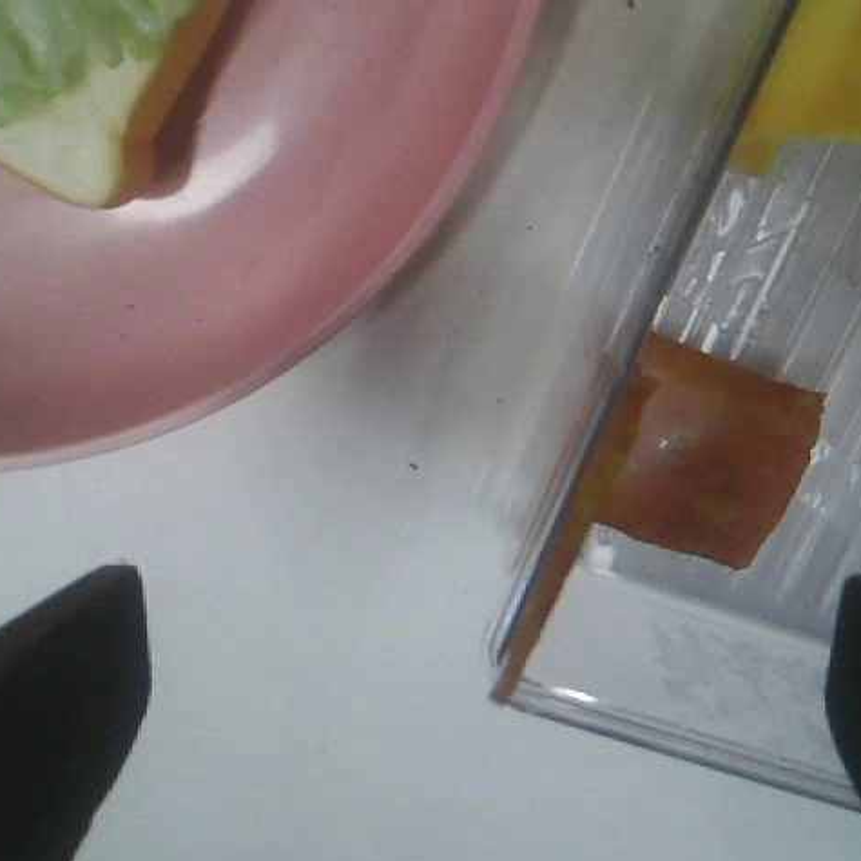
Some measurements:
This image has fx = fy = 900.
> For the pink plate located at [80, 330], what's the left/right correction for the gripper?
left 7.9 centimetres
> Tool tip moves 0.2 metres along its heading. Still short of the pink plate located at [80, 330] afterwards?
no
